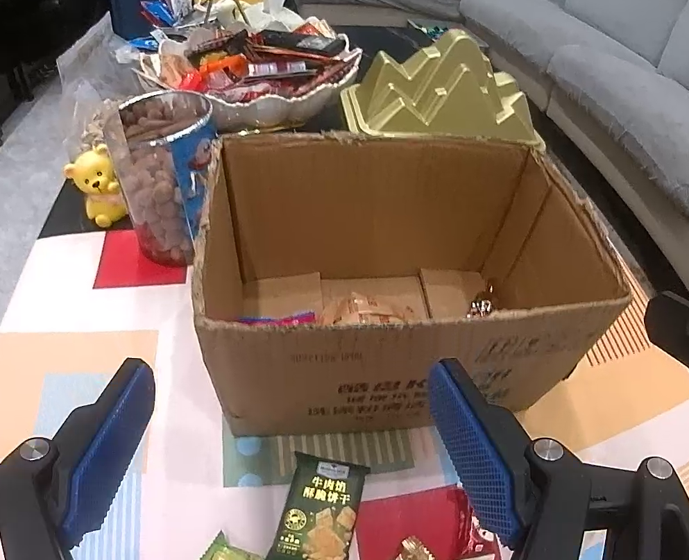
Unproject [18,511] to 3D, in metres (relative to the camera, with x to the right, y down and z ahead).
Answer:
(-0.054, 0.042, 0.049)

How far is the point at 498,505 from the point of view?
72 millimetres

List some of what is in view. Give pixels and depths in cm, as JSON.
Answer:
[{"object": "patterned mat", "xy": [130, 266], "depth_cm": 37.8}, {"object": "cardboard box", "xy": [393, 370], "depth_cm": 21.1}]

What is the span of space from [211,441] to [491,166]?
285 millimetres

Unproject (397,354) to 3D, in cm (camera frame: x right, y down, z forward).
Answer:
(2.5, 3.5, 19.8)

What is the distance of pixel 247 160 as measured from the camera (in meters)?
0.270

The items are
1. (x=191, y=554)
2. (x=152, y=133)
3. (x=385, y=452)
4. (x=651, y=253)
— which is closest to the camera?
(x=191, y=554)

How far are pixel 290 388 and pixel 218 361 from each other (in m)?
0.046

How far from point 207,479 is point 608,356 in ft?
1.193

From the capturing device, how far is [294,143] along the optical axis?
266 millimetres

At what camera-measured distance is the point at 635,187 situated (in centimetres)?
90.3

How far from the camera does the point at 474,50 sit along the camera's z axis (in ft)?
1.128

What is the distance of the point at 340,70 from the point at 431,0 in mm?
1506

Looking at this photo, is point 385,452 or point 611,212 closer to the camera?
point 385,452

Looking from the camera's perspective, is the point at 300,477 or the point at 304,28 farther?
the point at 304,28

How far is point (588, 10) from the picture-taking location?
55.78 inches

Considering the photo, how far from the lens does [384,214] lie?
1.059ft

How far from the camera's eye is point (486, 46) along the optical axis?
146.6 centimetres
